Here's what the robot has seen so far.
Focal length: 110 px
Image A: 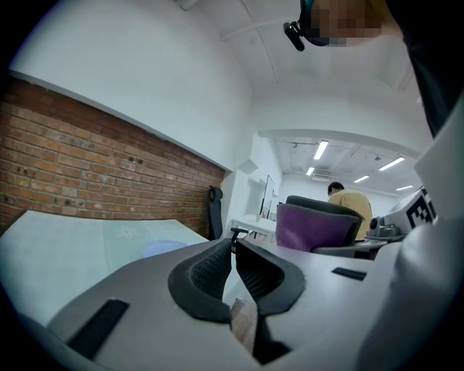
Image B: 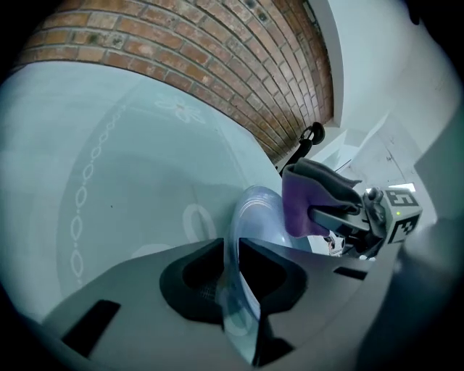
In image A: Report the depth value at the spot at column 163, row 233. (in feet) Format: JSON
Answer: {"value_ft": 2.1}
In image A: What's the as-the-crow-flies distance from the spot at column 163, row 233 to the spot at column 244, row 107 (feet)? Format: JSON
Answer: {"value_ft": 6.3}
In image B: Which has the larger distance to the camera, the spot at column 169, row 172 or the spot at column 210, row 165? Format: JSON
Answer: {"value": "spot at column 210, row 165"}
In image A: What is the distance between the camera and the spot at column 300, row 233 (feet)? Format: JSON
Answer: {"value_ft": 0.4}
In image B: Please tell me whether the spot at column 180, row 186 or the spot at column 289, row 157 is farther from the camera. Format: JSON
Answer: {"value": "spot at column 289, row 157"}
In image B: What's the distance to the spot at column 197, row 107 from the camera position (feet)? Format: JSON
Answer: {"value_ft": 1.1}
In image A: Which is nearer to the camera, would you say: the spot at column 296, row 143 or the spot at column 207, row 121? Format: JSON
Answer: {"value": "spot at column 207, row 121"}
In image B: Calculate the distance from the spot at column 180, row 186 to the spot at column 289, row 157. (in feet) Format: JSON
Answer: {"value_ft": 3.9}
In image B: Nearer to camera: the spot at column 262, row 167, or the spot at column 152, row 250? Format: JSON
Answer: {"value": "spot at column 152, row 250"}
